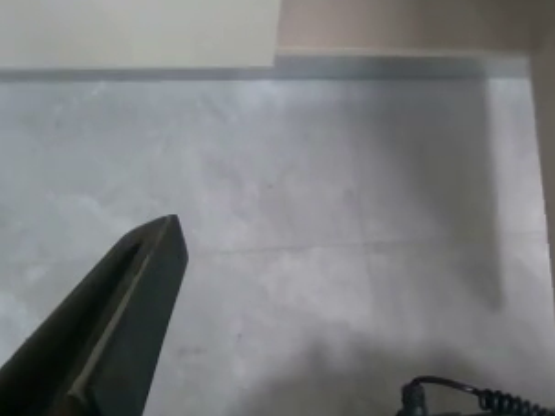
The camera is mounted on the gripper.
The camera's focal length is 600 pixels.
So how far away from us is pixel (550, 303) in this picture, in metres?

roughly 0.839 metres

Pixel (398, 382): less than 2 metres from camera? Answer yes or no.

yes

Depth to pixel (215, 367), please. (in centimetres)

roughly 78.2 centimetres

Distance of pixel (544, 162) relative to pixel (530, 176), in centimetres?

roughly 12.8 centimetres

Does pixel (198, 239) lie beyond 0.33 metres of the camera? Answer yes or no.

yes

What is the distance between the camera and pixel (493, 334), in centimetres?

roughly 81.8 centimetres

